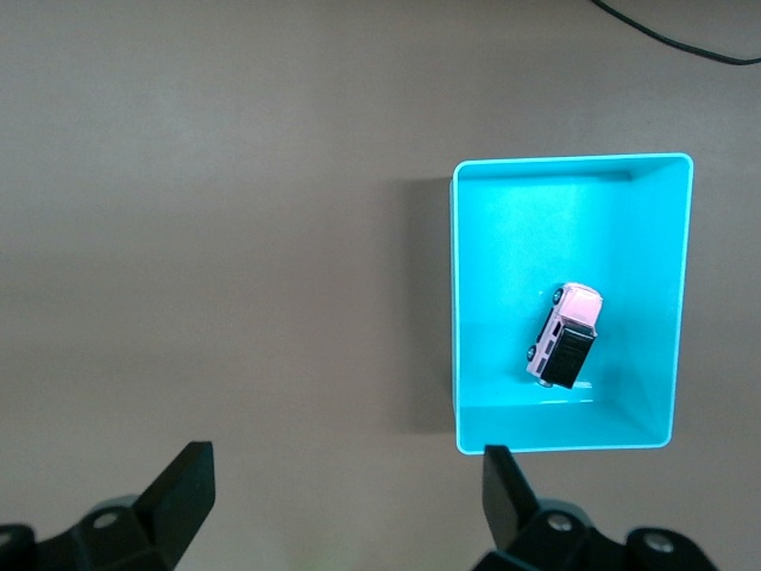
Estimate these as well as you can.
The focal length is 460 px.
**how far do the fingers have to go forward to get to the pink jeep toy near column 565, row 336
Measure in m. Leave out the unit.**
0.37

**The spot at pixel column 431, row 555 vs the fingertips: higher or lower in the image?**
lower

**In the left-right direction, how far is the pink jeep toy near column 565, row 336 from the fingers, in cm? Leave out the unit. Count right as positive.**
+23

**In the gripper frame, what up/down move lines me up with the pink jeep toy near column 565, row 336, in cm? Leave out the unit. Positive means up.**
-4

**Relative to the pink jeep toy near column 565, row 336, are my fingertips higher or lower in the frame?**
lower

